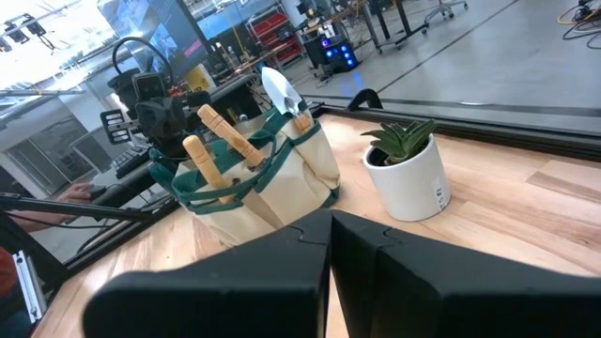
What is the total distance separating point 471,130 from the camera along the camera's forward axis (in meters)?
0.393

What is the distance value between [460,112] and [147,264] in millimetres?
2350

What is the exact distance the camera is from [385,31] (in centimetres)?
494.3

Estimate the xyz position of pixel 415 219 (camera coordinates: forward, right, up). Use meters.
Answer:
(0.323, 0.122, -0.053)

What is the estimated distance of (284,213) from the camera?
35.8 centimetres

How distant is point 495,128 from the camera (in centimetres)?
37.0

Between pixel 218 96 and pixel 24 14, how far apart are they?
4.516 metres

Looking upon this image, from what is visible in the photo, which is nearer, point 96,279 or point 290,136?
point 290,136

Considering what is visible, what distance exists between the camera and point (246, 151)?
1.149ft

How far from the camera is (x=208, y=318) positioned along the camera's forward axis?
38 millimetres

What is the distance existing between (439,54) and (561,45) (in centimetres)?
133.6

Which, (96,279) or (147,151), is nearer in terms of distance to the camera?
(96,279)

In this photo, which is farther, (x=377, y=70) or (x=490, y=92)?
(x=377, y=70)

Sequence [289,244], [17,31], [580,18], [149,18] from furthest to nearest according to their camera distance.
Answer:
[17,31]
[580,18]
[149,18]
[289,244]

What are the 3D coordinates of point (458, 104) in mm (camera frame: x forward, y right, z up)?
(2371, 1240, 513)

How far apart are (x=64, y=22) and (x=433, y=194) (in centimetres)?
527.3

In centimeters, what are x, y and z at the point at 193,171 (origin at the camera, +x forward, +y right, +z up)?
(36.0, -12.7, -0.2)

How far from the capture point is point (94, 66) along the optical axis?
4187 millimetres

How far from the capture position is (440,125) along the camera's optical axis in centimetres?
44.0

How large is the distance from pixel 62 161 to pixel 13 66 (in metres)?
1.316

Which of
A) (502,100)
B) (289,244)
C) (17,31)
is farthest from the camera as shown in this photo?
(17,31)

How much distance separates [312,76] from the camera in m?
5.387

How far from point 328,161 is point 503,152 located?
0.678ft
